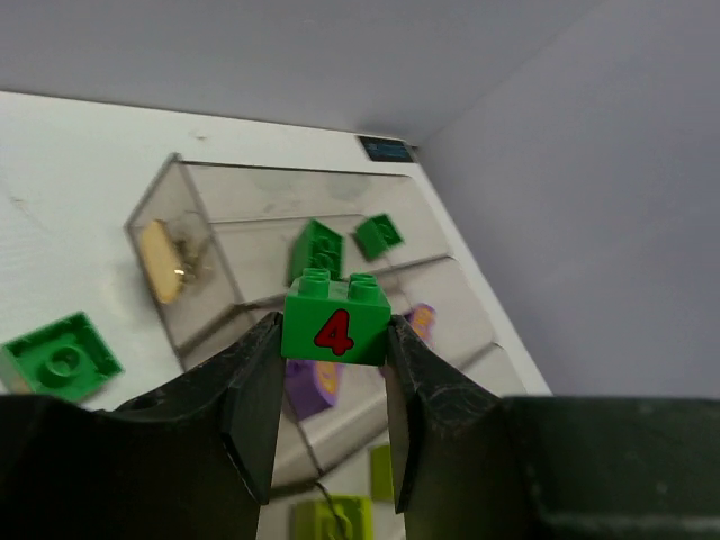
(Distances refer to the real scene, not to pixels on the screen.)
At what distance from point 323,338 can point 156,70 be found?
0.757 ft

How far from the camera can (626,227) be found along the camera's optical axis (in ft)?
1.633

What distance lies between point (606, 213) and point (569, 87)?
0.152 m

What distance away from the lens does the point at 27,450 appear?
0.116 ft

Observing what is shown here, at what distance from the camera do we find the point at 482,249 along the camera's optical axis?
1.956ft

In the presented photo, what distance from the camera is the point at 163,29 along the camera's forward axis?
24.7 centimetres

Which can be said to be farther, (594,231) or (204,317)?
(594,231)

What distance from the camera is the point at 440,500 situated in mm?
63

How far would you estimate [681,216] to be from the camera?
0.468m

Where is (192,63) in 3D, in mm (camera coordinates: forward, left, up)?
(281, 102, 135)

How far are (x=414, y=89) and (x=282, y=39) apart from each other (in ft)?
0.653

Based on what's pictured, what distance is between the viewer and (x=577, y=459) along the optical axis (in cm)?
3.1

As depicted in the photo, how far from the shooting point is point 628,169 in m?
0.487

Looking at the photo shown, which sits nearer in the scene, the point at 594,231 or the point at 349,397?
the point at 349,397

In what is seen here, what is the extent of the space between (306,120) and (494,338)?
257 millimetres

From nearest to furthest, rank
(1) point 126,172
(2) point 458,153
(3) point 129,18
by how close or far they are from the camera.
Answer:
(3) point 129,18
(1) point 126,172
(2) point 458,153

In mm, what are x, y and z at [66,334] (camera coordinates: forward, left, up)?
(180, 117, -25)

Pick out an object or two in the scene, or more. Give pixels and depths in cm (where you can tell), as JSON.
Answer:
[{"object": "green brick", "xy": [335, 321], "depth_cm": 13.1}, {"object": "clear containers", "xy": [214, 197]}]
